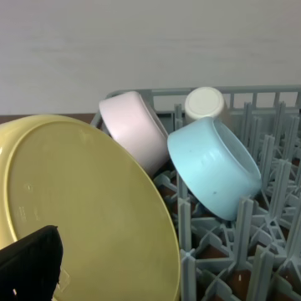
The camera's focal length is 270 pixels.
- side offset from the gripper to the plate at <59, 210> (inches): left: 3
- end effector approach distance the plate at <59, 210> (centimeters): 5
